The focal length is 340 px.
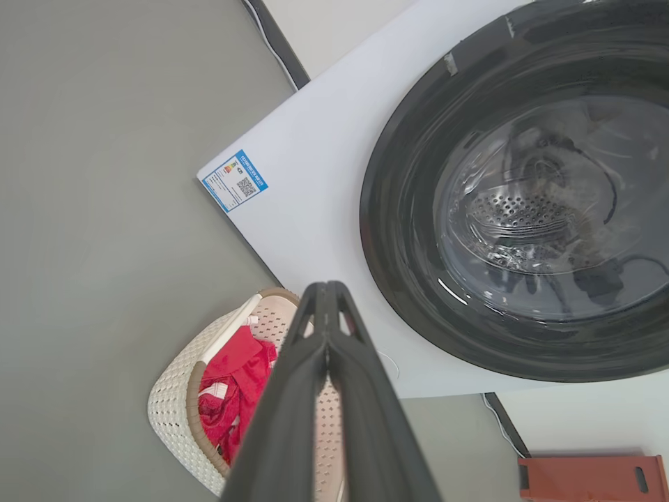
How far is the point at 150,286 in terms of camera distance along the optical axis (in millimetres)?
480

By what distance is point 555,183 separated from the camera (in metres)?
0.450

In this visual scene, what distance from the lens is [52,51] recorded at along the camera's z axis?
18.88 inches

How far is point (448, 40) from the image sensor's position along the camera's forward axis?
0.396m

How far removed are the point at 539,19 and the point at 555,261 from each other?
1.045 feet

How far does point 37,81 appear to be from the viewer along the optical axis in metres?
0.448

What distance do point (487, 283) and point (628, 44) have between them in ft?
1.064

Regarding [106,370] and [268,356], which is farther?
[268,356]

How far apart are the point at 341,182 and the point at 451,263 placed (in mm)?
205

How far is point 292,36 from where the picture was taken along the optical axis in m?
0.913

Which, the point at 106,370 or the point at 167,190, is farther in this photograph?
the point at 167,190

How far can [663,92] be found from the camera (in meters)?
0.332

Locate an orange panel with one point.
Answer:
(591, 477)

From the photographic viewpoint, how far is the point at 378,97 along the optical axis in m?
0.444

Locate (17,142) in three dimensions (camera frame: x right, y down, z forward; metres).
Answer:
(-0.386, -0.133, 0.404)

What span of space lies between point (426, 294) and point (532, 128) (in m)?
0.259

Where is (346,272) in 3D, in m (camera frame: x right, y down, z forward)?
(0.021, 0.038, 0.595)
